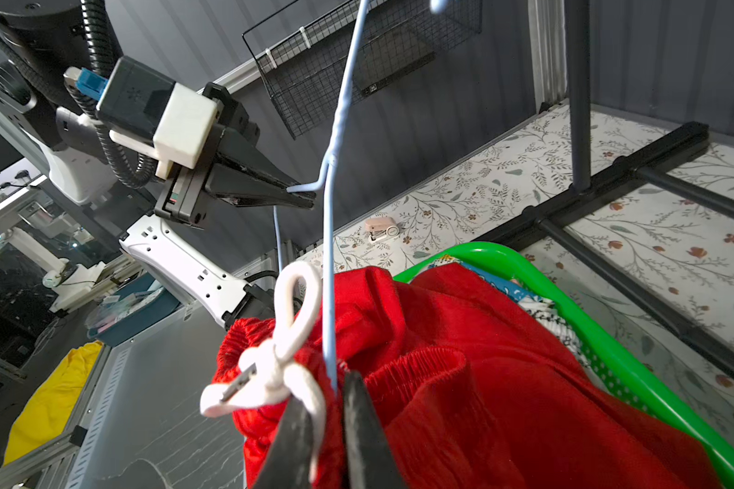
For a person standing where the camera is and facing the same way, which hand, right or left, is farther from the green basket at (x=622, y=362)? left
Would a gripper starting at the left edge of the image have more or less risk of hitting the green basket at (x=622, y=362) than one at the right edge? less
